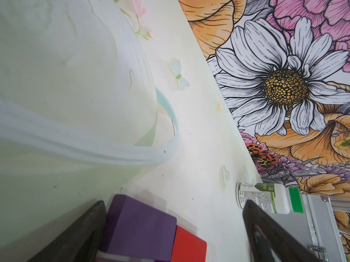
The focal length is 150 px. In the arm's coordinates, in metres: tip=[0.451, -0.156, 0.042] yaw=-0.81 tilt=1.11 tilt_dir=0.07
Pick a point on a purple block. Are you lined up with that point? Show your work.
Purple block: at (138, 224)
Spot straight below the gripper: (149, 204)
Offset right in the image ≈ -0.010 m
Offset up in the image ≈ -0.010 m
Image right, in the arm's axes = (cos(yaw), sin(yaw)) = (cos(-0.81), sin(-0.81)) = (0.689, -0.724)
Image up, in the arm's axes = (-sin(yaw), cos(yaw)) = (0.724, 0.689)
Move = offset right × image right + offset up × image up = -0.010 × (0.689, -0.724) + (-0.010) × (0.724, 0.689) = (-0.014, 0.000) m
Goal = tip + move = (0.451, -0.156) + (-0.014, 0.000) = (0.437, -0.156) m
Length of the move = √((-0.014)² + 0.000²) = 0.014 m
Lined up (within 0.02 m)? 0.014 < 0.02, so yes
